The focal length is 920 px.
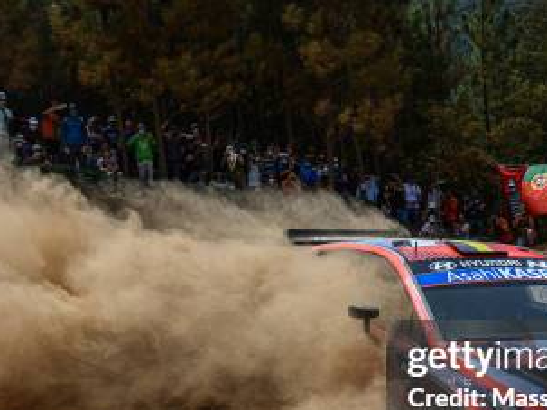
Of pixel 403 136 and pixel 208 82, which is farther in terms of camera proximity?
pixel 403 136

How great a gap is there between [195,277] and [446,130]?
2730 centimetres

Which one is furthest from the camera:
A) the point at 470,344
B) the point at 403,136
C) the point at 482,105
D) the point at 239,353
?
the point at 482,105

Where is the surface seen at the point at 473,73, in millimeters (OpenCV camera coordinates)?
(9414, -6173, 43263)

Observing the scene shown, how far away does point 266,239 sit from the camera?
29.3 ft

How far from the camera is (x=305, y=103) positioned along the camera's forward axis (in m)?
31.2

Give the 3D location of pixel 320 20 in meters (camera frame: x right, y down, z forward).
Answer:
(1.41, -5.48, 27.65)

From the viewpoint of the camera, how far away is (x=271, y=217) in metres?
11.1

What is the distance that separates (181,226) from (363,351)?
4361 mm

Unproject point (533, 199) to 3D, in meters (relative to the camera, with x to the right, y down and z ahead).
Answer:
(7.10, -0.14, 24.95)

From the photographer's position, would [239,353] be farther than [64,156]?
No

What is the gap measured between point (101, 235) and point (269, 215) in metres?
2.54

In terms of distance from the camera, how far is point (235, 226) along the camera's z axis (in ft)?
33.3

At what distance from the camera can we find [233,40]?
85.7 ft

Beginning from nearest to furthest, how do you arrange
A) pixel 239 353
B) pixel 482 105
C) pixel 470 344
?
pixel 470 344 → pixel 239 353 → pixel 482 105

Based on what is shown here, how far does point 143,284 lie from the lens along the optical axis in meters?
8.17

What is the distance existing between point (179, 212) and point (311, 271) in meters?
4.34

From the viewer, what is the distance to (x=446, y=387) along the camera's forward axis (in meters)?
5.19

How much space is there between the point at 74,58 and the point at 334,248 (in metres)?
20.0

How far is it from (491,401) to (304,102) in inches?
1049

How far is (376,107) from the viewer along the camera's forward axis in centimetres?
2890

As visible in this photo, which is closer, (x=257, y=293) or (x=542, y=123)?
(x=257, y=293)

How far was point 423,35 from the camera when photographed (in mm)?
36519
